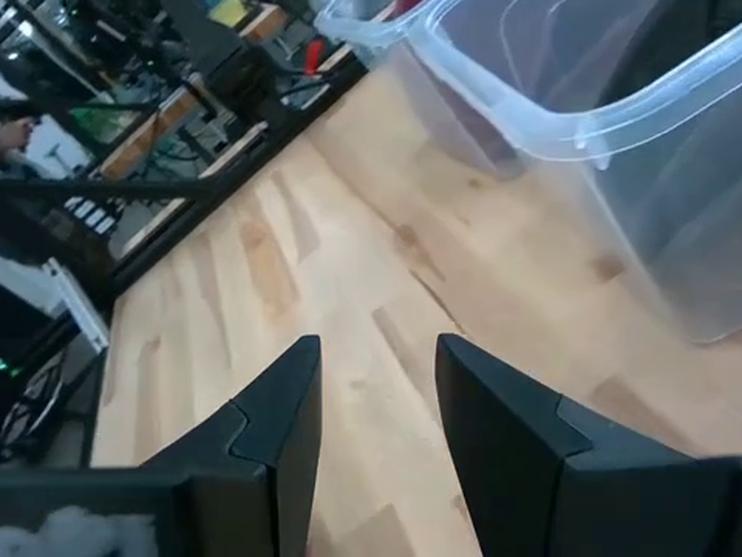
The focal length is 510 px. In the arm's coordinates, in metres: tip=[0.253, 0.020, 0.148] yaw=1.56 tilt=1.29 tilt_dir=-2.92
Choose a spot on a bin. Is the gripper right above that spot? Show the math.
Bin: pixel (674, 124)
Going straight down, the gripper lands: below the image
Offset right in the image ≈ 0.077 m
Offset up in the image ≈ 0.051 m
Image right, in the arm's axes = (cos(yaw), sin(yaw)) = (cos(1.56), sin(1.56)) = (0.011, 1.000)
Image up, in the arm's axes = (-sin(yaw), cos(yaw)) = (-1.000, 0.011)
Move = offset right × image right + offset up × image up = 0.077 × (0.011, 1.000) + 0.051 × (-1.000, 0.011) = (-0.050, 0.078) m
Goal = tip + move = (0.253, 0.020) + (-0.050, 0.078) = (0.203, 0.098) m
Distance to move = √((-0.050)² + 0.078²) = 0.093 m
Lined up (within 0.02 m)? 0.093 ≥ 0.02, so no
